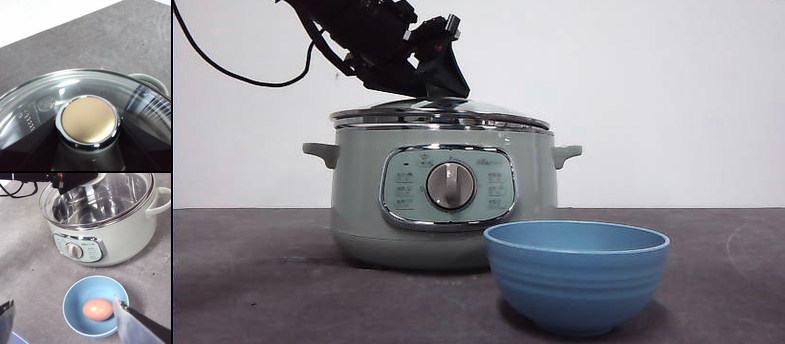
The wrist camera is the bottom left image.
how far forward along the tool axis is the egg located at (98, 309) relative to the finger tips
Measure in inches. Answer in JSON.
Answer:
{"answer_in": 7.3}
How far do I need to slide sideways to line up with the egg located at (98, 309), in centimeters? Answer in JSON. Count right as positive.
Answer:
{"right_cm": 6.0}
